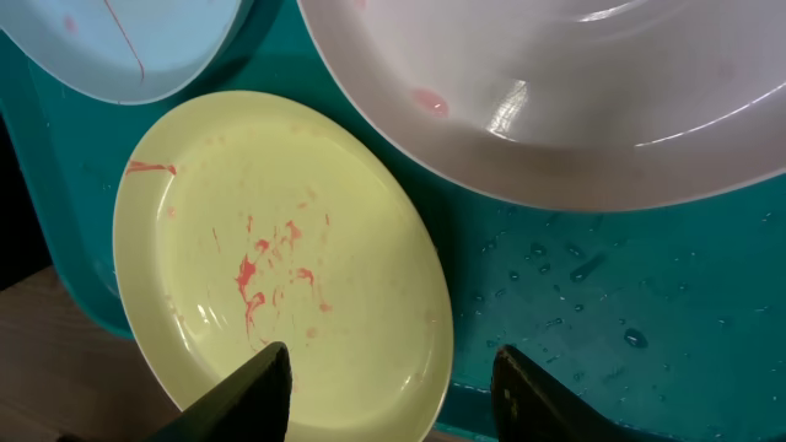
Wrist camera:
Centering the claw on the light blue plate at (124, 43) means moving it 13 cm to the left and 7 cm up.
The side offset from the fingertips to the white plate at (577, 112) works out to 6 cm to the right.
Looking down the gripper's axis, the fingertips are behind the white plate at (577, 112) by 6 cm.
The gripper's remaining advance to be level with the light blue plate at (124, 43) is 14 cm.
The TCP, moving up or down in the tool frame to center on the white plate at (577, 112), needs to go 5 cm up.
